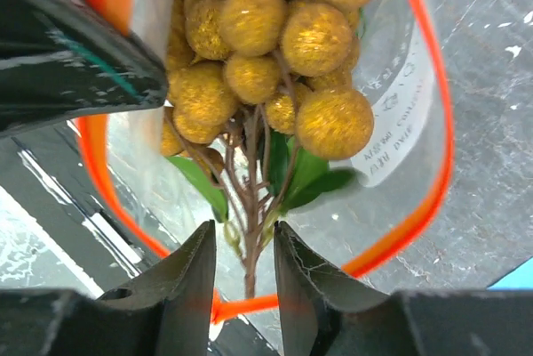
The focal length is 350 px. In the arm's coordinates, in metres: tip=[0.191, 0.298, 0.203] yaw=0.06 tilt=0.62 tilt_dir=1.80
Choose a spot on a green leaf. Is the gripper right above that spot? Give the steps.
Green leaf: at (216, 198)
Spot straight below the gripper: (249, 210)
Gap right in the image ≈ -0.018 m
Gap up in the image ≈ 0.002 m
Image right, in the arm's axes = (cos(yaw), sin(yaw)) = (cos(0.06), sin(0.06)) = (0.998, 0.060)
Image up, in the arm's axes = (-sin(yaw), cos(yaw)) = (-0.060, 0.998)
Move = gap right · image right + gap up · image up = -0.018 · (0.998, 0.060) + 0.002 · (-0.060, 0.998) = (-0.018, 0.001) m
Goal = tip + move = (0.191, 0.298) + (-0.018, 0.001) = (0.173, 0.299) m
Distance to move = √((-0.018)² + 0.001²) = 0.018 m
Lined up (within 0.02 m)? 0.018 < 0.02, so yes
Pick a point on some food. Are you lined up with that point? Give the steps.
Food: at (334, 120)
Spot straight below the gripper: (249, 210)
Gap right in the image ≈ 0.033 m
Gap up in the image ≈ 0.046 m
Image right, in the arm's axes = (cos(yaw), sin(yaw)) = (cos(0.06), sin(0.06)) = (0.998, 0.060)
Image up, in the arm's axes = (-sin(yaw), cos(yaw)) = (-0.060, 0.998)
Move = gap right · image right + gap up · image up = 0.033 · (0.998, 0.060) + 0.046 · (-0.060, 0.998) = (0.030, 0.048) m
Goal = tip + move = (0.191, 0.298) + (0.030, 0.048) = (0.221, 0.346) m
Distance to move = √(0.030² + 0.048²) = 0.057 m
Lined up (within 0.02 m)? 0.057 ≥ 0.02, so no
